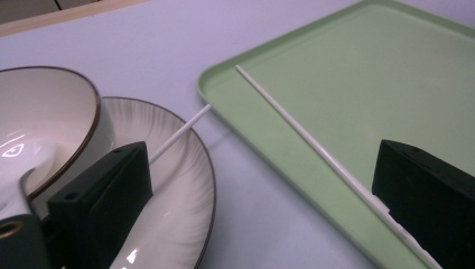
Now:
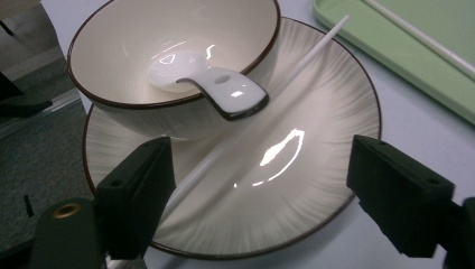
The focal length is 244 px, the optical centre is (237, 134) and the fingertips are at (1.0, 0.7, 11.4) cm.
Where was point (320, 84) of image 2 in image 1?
[182, 173]
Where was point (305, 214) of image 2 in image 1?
out of view
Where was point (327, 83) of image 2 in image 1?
[187, 173]
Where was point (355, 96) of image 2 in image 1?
[203, 192]
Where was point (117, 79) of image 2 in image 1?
out of view
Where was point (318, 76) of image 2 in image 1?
[181, 164]
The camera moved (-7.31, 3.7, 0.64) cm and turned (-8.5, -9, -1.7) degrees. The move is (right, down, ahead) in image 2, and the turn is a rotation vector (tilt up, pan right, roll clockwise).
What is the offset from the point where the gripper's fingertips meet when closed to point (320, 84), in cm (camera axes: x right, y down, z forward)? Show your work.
In image 1: (182, 173)
Lens distortion: small
Without the rotation = (182, 173) rotated by (8.5, 9, 1.7) degrees = (221, 135)
Shift in x = 221 − 320 = -99 px
Pixels from centre = 221 − 237 = -16 px
Depth = (focal length × move right − pixels from centre × move ahead) / shift = (244 × (-7.31) − (-16) × 0.64) / (-99) = (-1783.64 − (-10.24)) / (-99) = -1773.4 / (-99) = 17.9 cm
Right of the camera = (x − centre x) × depth / focal length = (320 − 237) × 17.9 / 244 = 6.1 cm
Down from the camera = (y − centre y) × depth / focal length = (84 − 134) × 17.9 / 244 = -3.7 cm
From the fingertips = (right, down, depth) − fingertips = (6.1, -3.7, 17.9) − (1.0, 0.7, 11.4) = (5.1, -4.4, 6.5) cm
If I closed now, would that point be between the fingertips? no
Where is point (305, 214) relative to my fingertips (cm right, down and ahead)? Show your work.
In image 1: out of view, so can't triangulate
Depth ≈ 12.4 cm
Right of the camera = (x − centre x) × depth / focal length = (305 − 237) × 12.4 / 244 = 3.5 cm
Down from the camera = (y − centre y) × depth / focal length = (214 − 134) × 12.4 / 244 = 4.1 cm
From the fingertips = (right, down, depth) − fingertips = (3.5, 4.1, 12.4) − (1.0, 0.7, 11.4) = (2.5, 3.4, 1.0) cm
If I closed now, would that point be between the fingertips? no
